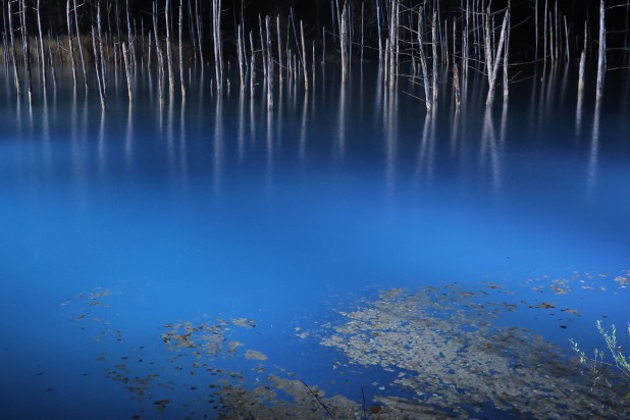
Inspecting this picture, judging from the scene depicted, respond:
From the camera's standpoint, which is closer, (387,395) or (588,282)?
(387,395)

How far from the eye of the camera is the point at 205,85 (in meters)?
22.4

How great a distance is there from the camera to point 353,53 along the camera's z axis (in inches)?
1357

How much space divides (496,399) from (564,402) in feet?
1.03

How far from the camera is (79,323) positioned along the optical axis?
198 inches

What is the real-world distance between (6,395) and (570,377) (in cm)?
291

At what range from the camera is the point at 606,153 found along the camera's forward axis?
11.5 meters

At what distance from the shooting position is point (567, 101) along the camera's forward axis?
18.2 meters

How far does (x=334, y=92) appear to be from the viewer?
67.2 feet

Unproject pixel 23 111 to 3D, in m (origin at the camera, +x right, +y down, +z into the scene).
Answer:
(-5.93, -2.00, 15.89)

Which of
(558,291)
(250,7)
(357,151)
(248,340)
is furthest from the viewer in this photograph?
(250,7)

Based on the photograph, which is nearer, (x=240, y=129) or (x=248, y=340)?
(x=248, y=340)

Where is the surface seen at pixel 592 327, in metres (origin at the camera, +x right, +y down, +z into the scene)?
(1.69, 0.72, 4.99)

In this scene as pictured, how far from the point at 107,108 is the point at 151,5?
19215mm

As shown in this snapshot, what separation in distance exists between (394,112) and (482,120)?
75.7 inches

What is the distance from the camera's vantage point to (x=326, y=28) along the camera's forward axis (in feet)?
121

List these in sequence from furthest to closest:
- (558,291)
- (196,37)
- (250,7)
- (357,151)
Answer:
(250,7) → (196,37) → (357,151) → (558,291)

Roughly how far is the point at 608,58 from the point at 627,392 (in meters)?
32.6

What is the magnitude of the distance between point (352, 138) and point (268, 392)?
9.06 metres

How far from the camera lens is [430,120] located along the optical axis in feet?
48.1

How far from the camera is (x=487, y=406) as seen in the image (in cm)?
390

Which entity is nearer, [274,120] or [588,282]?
[588,282]

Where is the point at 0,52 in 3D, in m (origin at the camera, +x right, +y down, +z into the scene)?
(-12.88, -6.45, 31.80)
